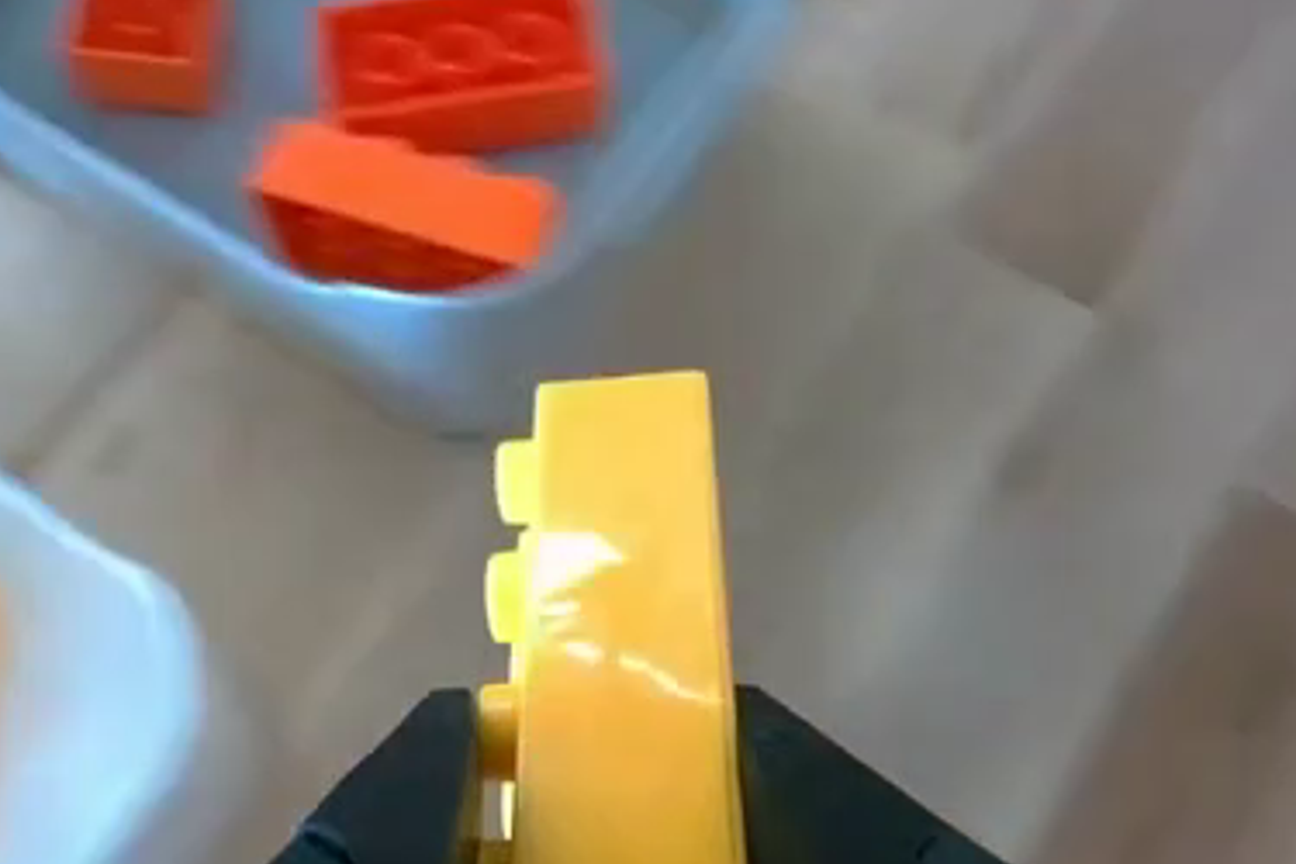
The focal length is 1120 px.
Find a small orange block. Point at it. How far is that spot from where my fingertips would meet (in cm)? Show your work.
Where the fingertips would meet: at (595, 753), depth ≈ 11.0 cm
Small orange block: at (143, 39), depth ≈ 26.2 cm
Forward = object depth − fingertip depth = 26.2 − 11.0 = 15.2 cm
Right of the fingertips ≈ -9.2 cm
Down from the fingertips ≈ -14.1 cm
Total distance = √(forward² + right² + down²) = √(15.2² + (-9.2)² + (-14.1)²) = 22.7 cm
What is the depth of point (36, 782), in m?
0.236
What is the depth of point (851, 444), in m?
0.249
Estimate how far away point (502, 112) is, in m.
0.253
